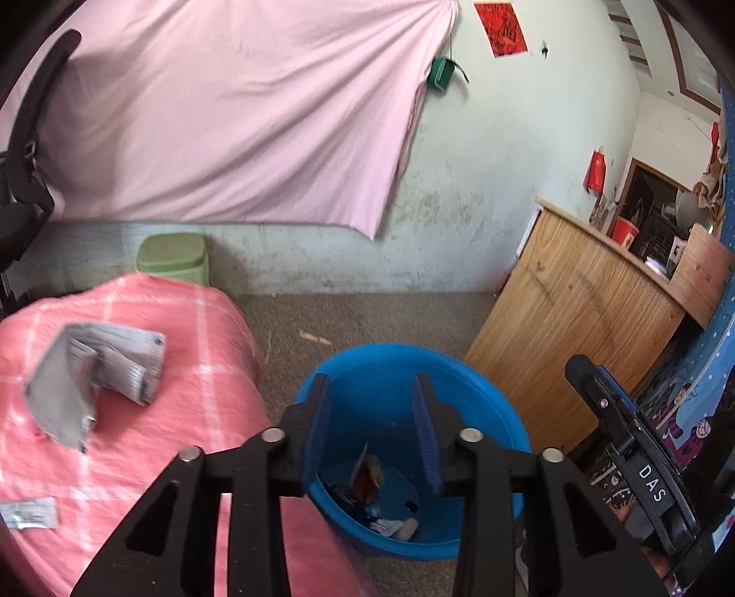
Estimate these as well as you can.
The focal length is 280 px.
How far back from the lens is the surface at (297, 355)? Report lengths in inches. 36.5 in.
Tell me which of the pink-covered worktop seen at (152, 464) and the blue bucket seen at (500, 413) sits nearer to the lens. The pink-covered worktop.
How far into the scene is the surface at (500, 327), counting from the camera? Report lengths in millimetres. 627 mm.
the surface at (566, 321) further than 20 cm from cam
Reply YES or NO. YES.
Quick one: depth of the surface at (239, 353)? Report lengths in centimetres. 23.3 cm.
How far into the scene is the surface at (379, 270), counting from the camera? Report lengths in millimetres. 1330 mm.
